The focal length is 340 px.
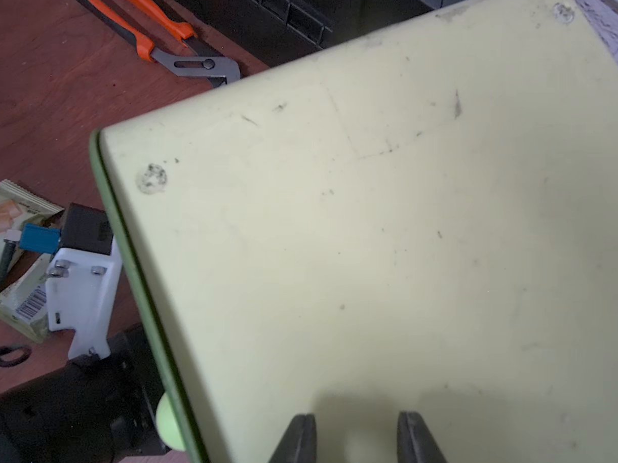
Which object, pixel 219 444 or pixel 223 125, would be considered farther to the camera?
pixel 223 125

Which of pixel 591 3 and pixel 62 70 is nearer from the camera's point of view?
pixel 591 3

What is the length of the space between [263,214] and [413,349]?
64mm

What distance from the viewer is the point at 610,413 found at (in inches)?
3.77

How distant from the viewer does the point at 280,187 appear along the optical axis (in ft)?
0.39

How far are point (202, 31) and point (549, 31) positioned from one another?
384mm

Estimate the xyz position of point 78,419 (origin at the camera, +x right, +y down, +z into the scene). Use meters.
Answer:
(-0.115, 0.090, 0.192)

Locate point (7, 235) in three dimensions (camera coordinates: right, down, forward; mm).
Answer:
(-250, 4, 332)

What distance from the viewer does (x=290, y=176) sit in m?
0.12

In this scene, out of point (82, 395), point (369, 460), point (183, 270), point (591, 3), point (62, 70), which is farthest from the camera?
point (62, 70)

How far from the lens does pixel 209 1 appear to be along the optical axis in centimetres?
38.0

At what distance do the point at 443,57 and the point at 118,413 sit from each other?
0.767 ft

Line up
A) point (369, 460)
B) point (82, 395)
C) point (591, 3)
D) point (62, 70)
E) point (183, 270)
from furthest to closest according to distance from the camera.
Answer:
point (62, 70)
point (591, 3)
point (82, 395)
point (183, 270)
point (369, 460)

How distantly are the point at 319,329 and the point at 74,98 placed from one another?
398mm

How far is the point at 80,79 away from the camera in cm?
39.7

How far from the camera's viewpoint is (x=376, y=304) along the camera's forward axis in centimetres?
10.8

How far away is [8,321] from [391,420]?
0.35 meters

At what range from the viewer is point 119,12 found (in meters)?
0.43

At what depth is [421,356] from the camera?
0.10 metres

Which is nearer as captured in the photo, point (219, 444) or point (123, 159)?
point (219, 444)

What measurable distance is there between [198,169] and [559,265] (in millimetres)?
130

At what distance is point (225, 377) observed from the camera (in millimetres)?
102

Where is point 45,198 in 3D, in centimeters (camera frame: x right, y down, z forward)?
(-23.7, -2.7, 35.7)
